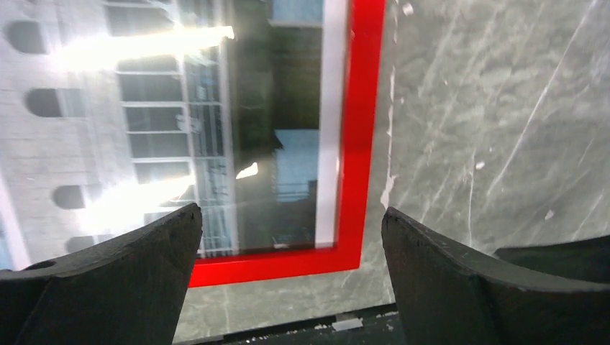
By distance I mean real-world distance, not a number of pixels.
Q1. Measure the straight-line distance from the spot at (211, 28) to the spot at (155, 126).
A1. 7.3 cm

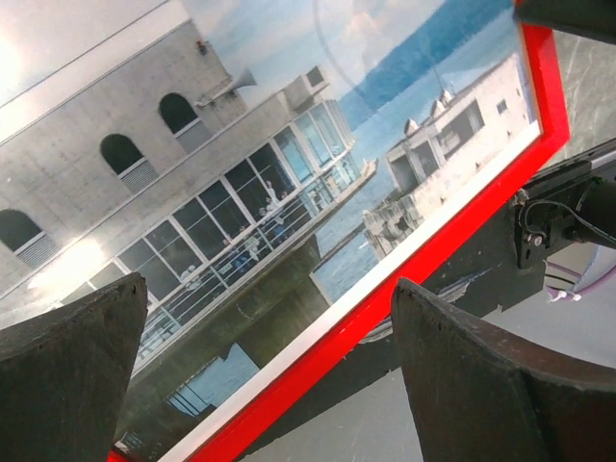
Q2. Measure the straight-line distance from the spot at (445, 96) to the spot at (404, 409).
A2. 28.3 cm

